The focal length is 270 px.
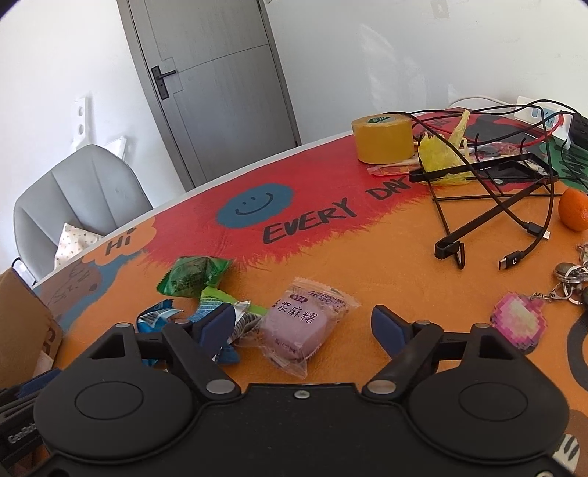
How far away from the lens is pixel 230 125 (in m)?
1.620

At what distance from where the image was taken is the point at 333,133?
131.8cm

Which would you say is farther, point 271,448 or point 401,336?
point 401,336

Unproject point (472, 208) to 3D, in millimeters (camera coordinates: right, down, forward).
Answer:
(159, -31, 222)

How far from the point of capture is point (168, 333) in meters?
0.080

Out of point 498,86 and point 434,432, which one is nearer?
point 434,432

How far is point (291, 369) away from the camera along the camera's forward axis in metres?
0.136

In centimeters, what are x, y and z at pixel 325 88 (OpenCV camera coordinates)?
(11.1, -73.4, 116.2)

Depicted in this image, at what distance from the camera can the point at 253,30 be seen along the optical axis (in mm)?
1323

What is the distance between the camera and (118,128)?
131.7cm

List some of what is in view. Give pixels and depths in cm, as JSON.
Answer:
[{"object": "purple snack", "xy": [300, 328], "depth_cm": 14.7}]

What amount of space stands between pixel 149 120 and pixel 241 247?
1621 mm

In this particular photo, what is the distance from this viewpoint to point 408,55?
2.004 ft

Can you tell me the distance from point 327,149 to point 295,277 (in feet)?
0.847

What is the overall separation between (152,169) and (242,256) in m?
1.671

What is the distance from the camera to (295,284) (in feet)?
0.603

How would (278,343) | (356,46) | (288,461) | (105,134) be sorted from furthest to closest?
(105,134) > (356,46) > (278,343) > (288,461)

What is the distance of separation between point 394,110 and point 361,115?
0.740 ft
